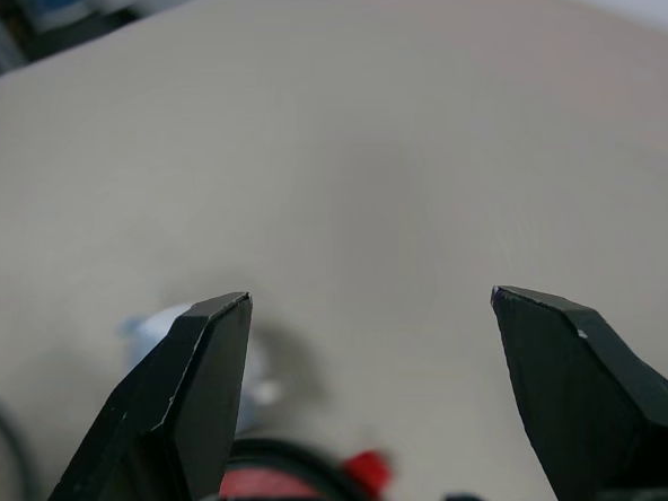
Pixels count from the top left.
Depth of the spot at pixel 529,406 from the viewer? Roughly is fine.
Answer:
0.09 metres
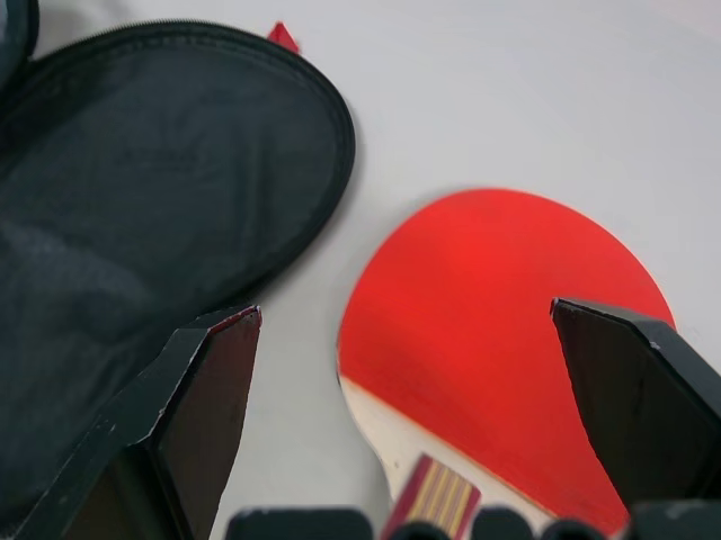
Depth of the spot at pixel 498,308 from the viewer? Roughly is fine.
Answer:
0.22 metres
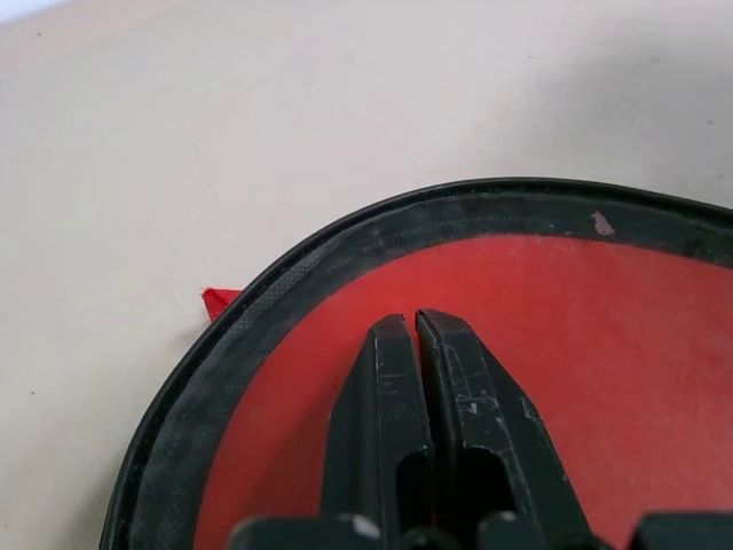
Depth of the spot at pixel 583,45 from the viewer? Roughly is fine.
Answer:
0.23 metres
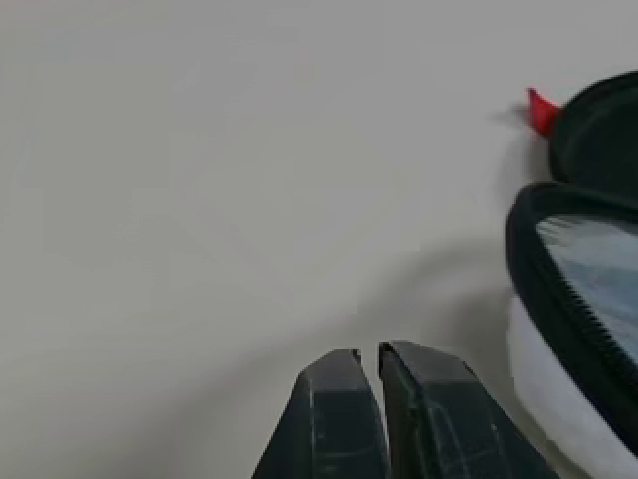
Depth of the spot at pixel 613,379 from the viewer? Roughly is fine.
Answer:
0.11 metres
